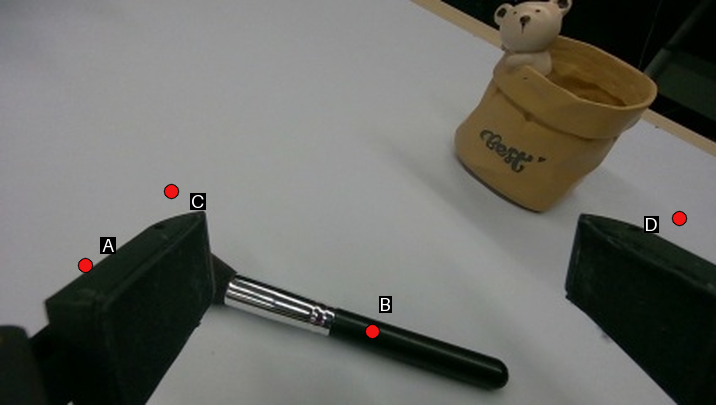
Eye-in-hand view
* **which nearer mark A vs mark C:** mark A
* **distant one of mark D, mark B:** mark D
